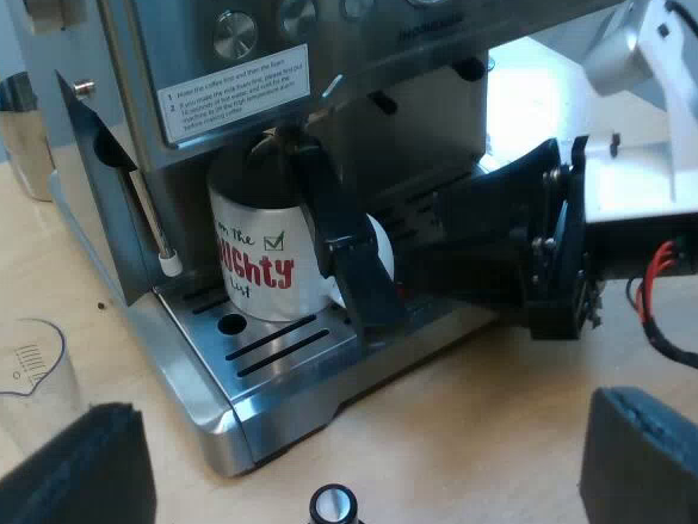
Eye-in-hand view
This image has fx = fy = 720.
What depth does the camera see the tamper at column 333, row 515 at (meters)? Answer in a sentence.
In this image, the depth of the tamper at column 333, row 515 is roughly 0.361m.

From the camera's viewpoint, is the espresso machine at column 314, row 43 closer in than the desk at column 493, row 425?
Yes.

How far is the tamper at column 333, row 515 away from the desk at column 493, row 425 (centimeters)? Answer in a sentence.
The distance of the tamper at column 333, row 515 from the desk at column 493, row 425 is about 15.7cm.

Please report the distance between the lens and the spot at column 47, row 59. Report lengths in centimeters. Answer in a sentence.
The distance between the lens and the spot at column 47, row 59 is 39.8cm.

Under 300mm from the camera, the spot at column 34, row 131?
No.

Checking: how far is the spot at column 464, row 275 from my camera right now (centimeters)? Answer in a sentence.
Relative to the camera, the spot at column 464, row 275 sits at a depth of 36.9cm.

